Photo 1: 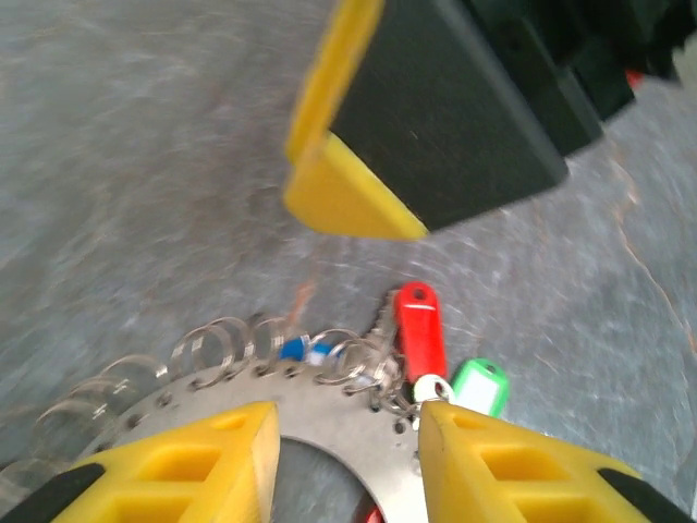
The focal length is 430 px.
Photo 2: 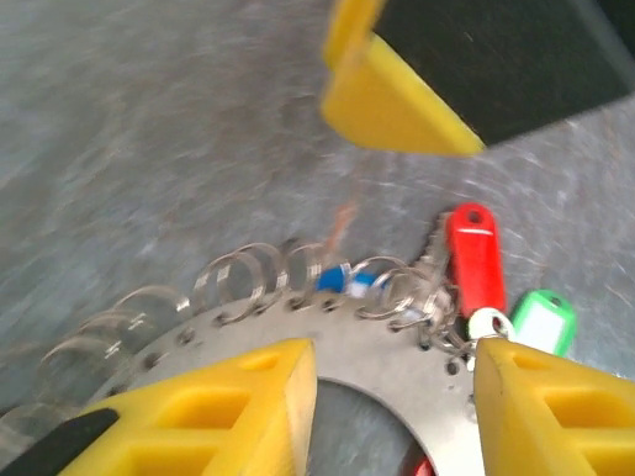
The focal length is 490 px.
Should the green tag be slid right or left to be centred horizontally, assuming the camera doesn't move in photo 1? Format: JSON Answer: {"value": "left"}
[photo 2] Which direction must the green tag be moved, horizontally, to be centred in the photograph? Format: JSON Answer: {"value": "left"}
